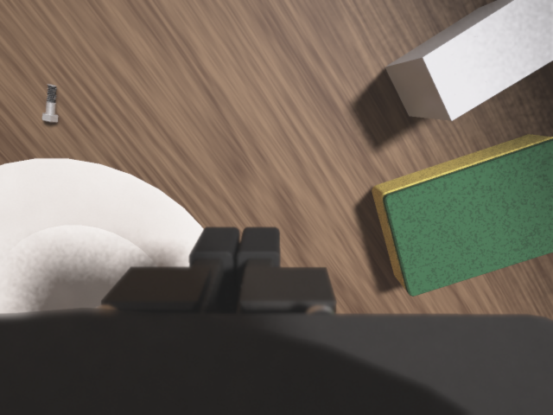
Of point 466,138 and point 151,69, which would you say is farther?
point 466,138

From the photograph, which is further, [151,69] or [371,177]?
[371,177]

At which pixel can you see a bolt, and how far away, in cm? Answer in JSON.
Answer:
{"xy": [50, 105], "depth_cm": 21.5}

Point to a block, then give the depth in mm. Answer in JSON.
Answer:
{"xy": [474, 58], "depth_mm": 174}

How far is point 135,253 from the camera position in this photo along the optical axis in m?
0.246

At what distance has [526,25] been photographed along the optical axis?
0.171 metres

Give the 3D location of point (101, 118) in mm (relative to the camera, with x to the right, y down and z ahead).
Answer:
(-106, -54, 225)

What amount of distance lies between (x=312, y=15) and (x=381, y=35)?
0.140 feet

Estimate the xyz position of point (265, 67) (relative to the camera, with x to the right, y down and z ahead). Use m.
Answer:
(-0.006, -0.083, 0.221)

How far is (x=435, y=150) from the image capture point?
24.0 centimetres

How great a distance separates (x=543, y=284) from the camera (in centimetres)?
27.2

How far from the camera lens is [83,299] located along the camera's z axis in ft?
0.832

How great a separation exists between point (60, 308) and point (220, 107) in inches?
6.93

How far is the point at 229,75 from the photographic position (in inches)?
8.71

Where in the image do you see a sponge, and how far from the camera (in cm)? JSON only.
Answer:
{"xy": [469, 214], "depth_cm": 22.2}

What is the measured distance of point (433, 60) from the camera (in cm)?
17.3

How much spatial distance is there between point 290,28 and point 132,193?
136 mm

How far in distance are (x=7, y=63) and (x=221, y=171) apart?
137 mm

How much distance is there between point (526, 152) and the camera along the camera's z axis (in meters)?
0.213

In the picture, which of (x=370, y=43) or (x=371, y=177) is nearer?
(x=370, y=43)
